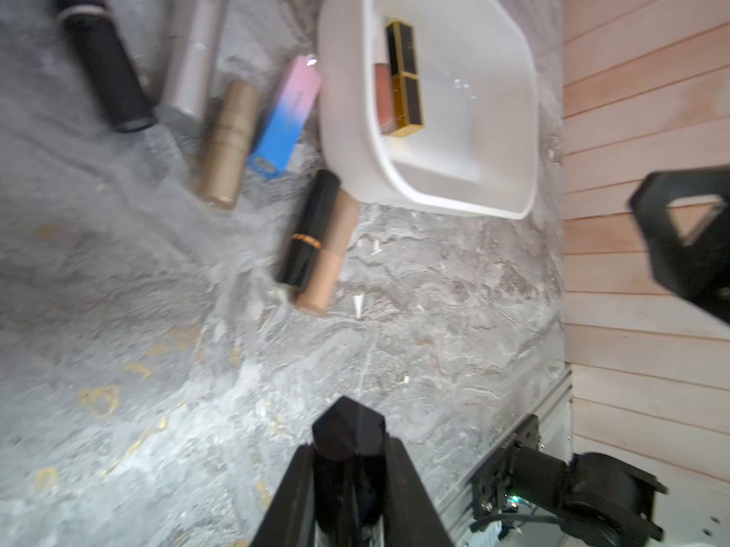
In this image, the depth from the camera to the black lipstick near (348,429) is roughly 79mm.
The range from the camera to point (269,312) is 192mm.
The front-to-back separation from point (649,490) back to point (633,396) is 242mm.
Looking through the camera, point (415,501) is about 68mm away.
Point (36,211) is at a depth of 120mm.
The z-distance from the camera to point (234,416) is 177mm.
